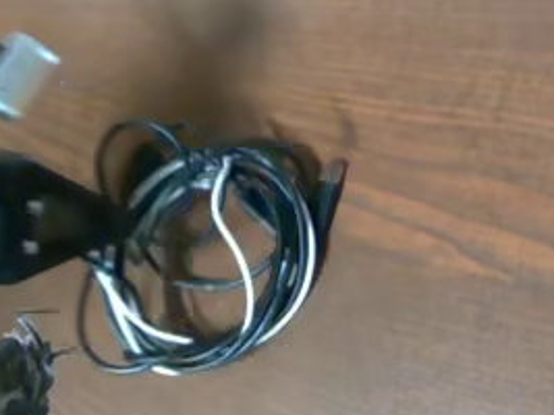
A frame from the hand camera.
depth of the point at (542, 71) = 35.3 centimeters
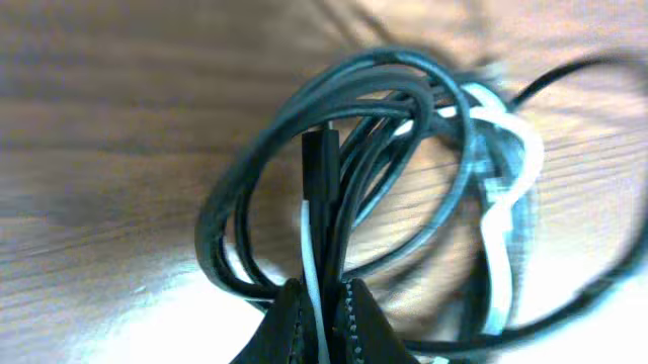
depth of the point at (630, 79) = 21.2 centimeters
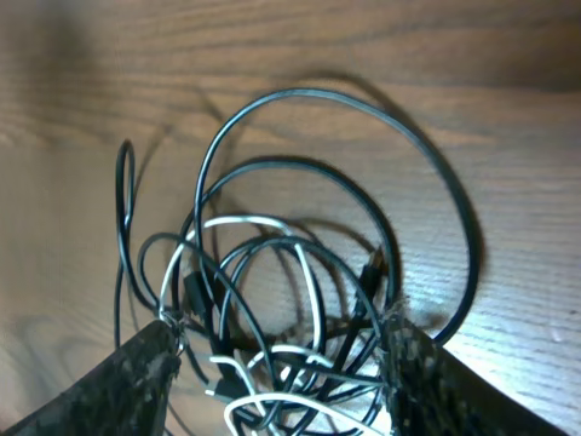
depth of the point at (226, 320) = 25.1 centimeters
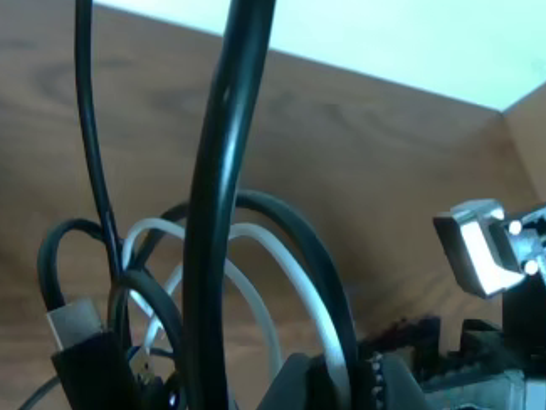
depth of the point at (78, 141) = 47.0 centimeters
